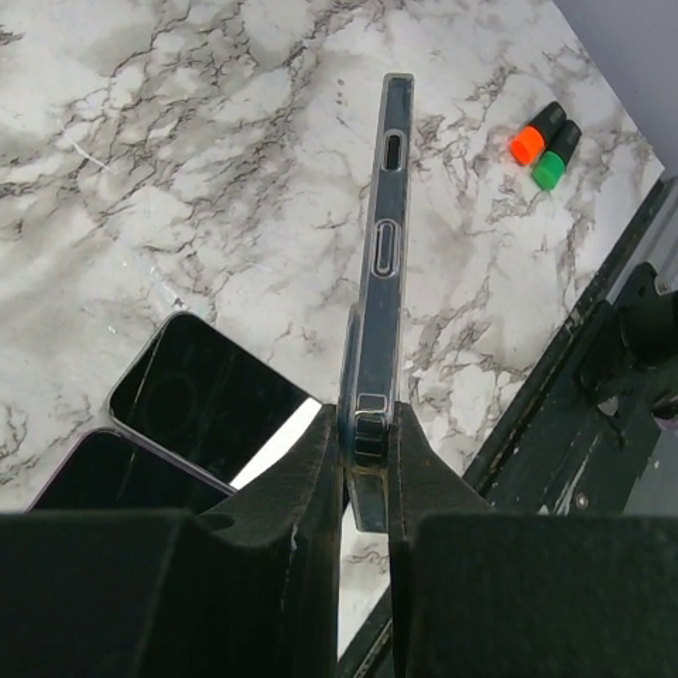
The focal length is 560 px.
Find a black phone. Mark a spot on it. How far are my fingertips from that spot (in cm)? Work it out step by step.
Where the fingertips would meet: at (369, 416), depth ≈ 14.9 cm
Black phone: at (197, 399), depth ≈ 29.6 cm
Forward = object depth − fingertip depth = 29.6 − 14.9 = 14.7 cm
Right of the fingertips ≈ -9.9 cm
Down from the fingertips ≈ 1.0 cm
Distance = √(forward² + right² + down²) = √(14.7² + (-9.9)² + 1.0²) = 17.8 cm
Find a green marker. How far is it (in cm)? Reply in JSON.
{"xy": [548, 170], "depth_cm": 52.1}
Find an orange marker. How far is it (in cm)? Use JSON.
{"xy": [538, 133], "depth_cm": 52.4}
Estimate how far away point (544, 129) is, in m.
0.536
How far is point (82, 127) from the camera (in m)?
0.308
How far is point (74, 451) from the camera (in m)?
0.261
